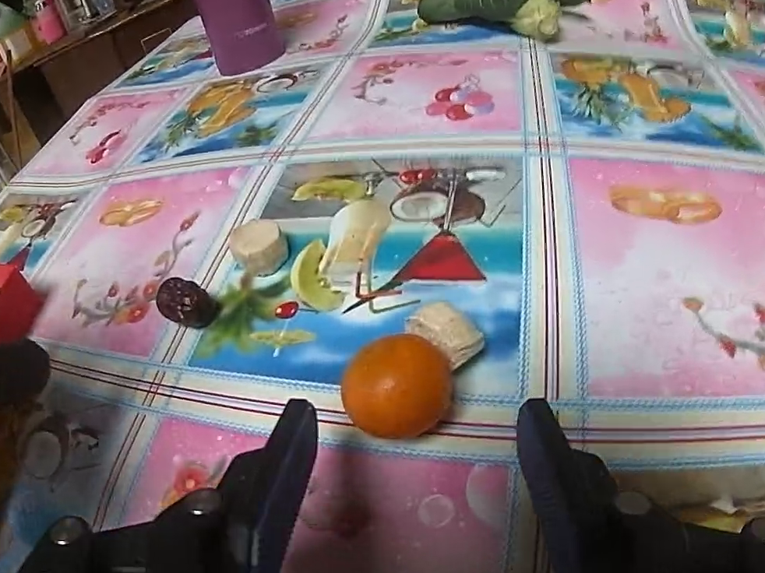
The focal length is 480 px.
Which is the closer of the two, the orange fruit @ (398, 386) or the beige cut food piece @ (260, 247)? orange fruit
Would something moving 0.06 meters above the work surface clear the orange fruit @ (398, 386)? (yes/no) yes
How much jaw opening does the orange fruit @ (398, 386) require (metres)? 0.031
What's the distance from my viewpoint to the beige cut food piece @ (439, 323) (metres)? 0.142
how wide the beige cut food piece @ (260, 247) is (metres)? 0.023
